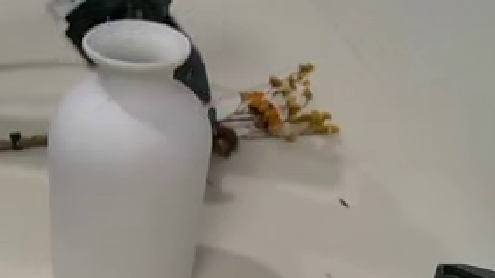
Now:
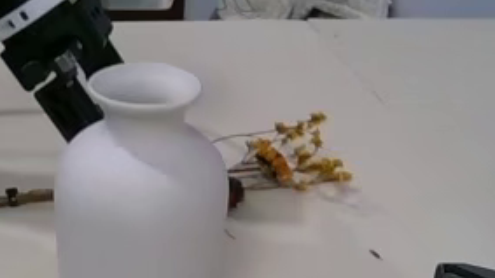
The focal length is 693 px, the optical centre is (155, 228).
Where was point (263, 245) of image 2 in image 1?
[246, 193]
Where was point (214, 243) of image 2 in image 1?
[197, 193]
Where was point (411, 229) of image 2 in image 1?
[380, 180]
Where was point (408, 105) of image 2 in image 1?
[383, 58]
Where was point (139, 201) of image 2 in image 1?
[129, 153]
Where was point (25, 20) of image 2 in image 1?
moved
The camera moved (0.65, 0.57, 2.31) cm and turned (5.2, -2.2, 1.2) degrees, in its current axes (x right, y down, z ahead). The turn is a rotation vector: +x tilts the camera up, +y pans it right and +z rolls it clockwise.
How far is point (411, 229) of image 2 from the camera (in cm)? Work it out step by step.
Same point in image 1: (380, 180)
Lens distortion: small
With the camera's turn undone = (380, 180) rotated by (-5.2, 2.2, -1.2) degrees = (409, 238)
Shift in y = 238 − 229 = 9 px, too small to triangulate
Depth by eye ≈ 44.7 cm
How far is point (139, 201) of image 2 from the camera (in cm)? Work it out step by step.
Same point in image 1: (129, 153)
Lens distortion: small
With the camera's turn undone = (129, 153) rotated by (-5.2, 2.2, -1.2) degrees = (155, 216)
Shift in x = 155 − 139 = 16 px
Pixels from centre = 155 − 155 = 0 px
Depth = (focal length × move right − pixels from centre × move ahead) ÷ shift = (693 × 0.65 − 0 × 2.31) ÷ 16 = (450.45 − 0) ÷ 16 = 450.45 ÷ 16 = 28.2 cm
